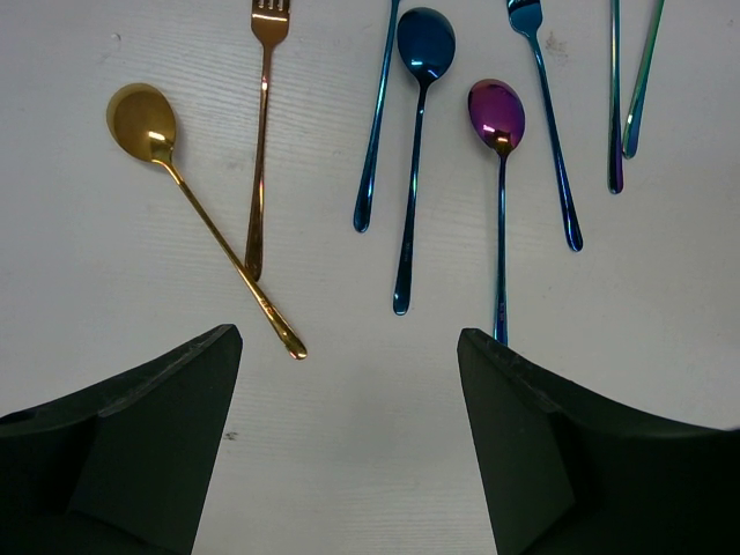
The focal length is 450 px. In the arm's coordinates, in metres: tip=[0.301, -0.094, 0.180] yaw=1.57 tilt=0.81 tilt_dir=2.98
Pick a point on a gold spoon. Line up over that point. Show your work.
Gold spoon: at (141, 119)
Where the gripper would land: (316, 288)
Offset right in the picture ≈ -0.108 m
Offset up in the picture ≈ 0.105 m
Picture right, in the arm's axes = (cos(yaw), sin(yaw)) = (cos(1.57), sin(1.57)) = (0.001, 1.000)
Picture up, in the arm's axes = (-sin(yaw), cos(yaw)) = (-1.000, 0.001)
Move = offset right × picture right + offset up × picture up = -0.108 × (0.001, 1.000) + 0.105 × (-1.000, 0.001) = (-0.105, -0.108) m
Target = tip + move = (0.301, -0.094) + (-0.105, -0.108) = (0.196, -0.202) m
Distance to move = √((-0.105)² + (-0.108)²) = 0.151 m
Lined up to begin with (within 0.02 m)? 0.151 ≥ 0.02, so no
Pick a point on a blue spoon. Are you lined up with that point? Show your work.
Blue spoon: at (424, 46)
Where the gripper would land: (316, 288)
Offset right in the picture ≈ 0.067 m
Offset up in the picture ≈ 0.157 m
Picture right, in the arm's axes = (cos(yaw), sin(yaw)) = (cos(1.57), sin(1.57)) = (0.001, 1.000)
Picture up, in the arm's axes = (-sin(yaw), cos(yaw)) = (-1.000, 0.001)
Move = offset right × picture right + offset up × picture up = 0.067 × (0.001, 1.000) + 0.157 × (-1.000, 0.001) = (-0.157, 0.067) m
Target = tip + move = (0.301, -0.094) + (-0.157, 0.067) = (0.144, -0.027) m
Distance to move = √((-0.157)² + 0.067²) = 0.171 m
Lined up (within 0.02 m)? 0.171 ≥ 0.02, so no
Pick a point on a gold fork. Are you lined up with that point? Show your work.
Gold fork: at (263, 139)
Where the gripper would land: (316, 288)
Offset right in the picture ≈ -0.035 m
Offset up in the picture ≈ 0.097 m
Picture right, in the arm's axes = (cos(yaw), sin(yaw)) = (cos(1.57), sin(1.57)) = (0.001, 1.000)
Picture up, in the arm's axes = (-sin(yaw), cos(yaw)) = (-1.000, 0.001)
Move = offset right × picture right + offset up × picture up = -0.035 × (0.001, 1.000) + 0.097 × (-1.000, 0.001) = (-0.097, -0.035) m
Target = tip + move = (0.301, -0.094) + (-0.097, -0.035) = (0.204, -0.129) m
Distance to move = √((-0.097)² + (-0.035)²) = 0.103 m
Lined up (within 0.02 m)? 0.103 ≥ 0.02, so no
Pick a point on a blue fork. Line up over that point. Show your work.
Blue fork: at (557, 146)
Where the gripper would land: (316, 288)
Offset right in the picture ≈ 0.170 m
Offset up in the picture ≈ 0.101 m
Picture right, in the arm's axes = (cos(yaw), sin(yaw)) = (cos(1.57), sin(1.57)) = (0.001, 1.000)
Picture up, in the arm's axes = (-sin(yaw), cos(yaw)) = (-1.000, 0.001)
Move = offset right × picture right + offset up × picture up = 0.170 × (0.001, 1.000) + 0.101 × (-1.000, 0.001) = (-0.101, 0.170) m
Target = tip + move = (0.301, -0.094) + (-0.101, 0.170) = (0.200, 0.076) m
Distance to move = √((-0.101)² + 0.170²) = 0.198 m
Lined up to begin with (within 0.02 m)? 0.198 ≥ 0.02, so no
